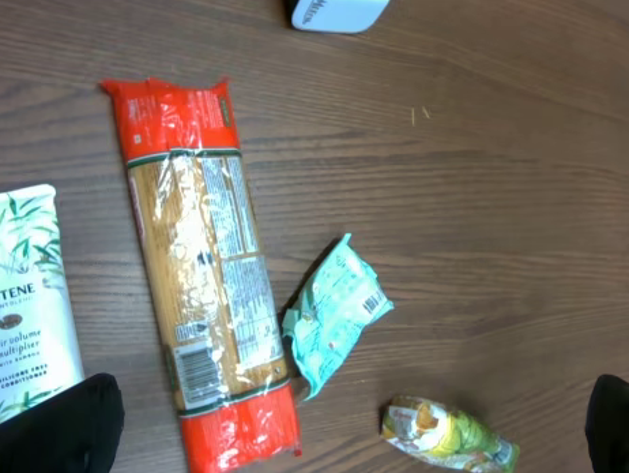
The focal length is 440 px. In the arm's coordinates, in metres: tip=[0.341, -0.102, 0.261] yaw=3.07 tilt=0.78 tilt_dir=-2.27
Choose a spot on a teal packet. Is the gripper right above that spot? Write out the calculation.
Teal packet: pixel (341, 304)
Where the gripper would land: (166, 335)
Offset right in the image: about 0.136 m
Offset up in the image: about 0.023 m
Image right, in the arm's axes = (cos(yaw), sin(yaw)) = (cos(3.07), sin(3.07)) = (-0.997, 0.072)
Image up, in the arm's axes = (-sin(yaw), cos(yaw)) = (-0.072, -0.997)
Move = offset right * image right + offset up * image up = 0.136 * (-0.997, 0.072) + 0.023 * (-0.072, -0.997) = (-0.137, -0.013) m
Goal = tip + move = (0.341, -0.102) + (-0.137, -0.013) = (0.204, -0.115) m
Length of the move = sqrt((-0.137)^2 + (-0.013)^2) = 0.138 m
Lined up (within 0.02 m)? 0.138 >= 0.02, so no
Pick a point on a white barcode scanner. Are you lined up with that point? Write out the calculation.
White barcode scanner: pixel (353, 15)
Where the gripper would land: (166, 335)
Offset right in the image: about 0.142 m
Offset up in the image: about 0.290 m
Image right, in the arm's axes = (cos(yaw), sin(yaw)) = (cos(3.07), sin(3.07)) = (-0.997, 0.072)
Image up, in the arm's axes = (-sin(yaw), cos(yaw)) = (-0.072, -0.997)
Move = offset right * image right + offset up * image up = 0.142 * (-0.997, 0.072) + 0.290 * (-0.072, -0.997) = (-0.162, -0.279) m
Goal = tip + move = (0.341, -0.102) + (-0.162, -0.279) = (0.179, -0.381) m
Length of the move = sqrt((-0.162)^2 + (-0.279)^2) = 0.323 m
Lined up (within 0.02 m)? 0.323 >= 0.02, so no
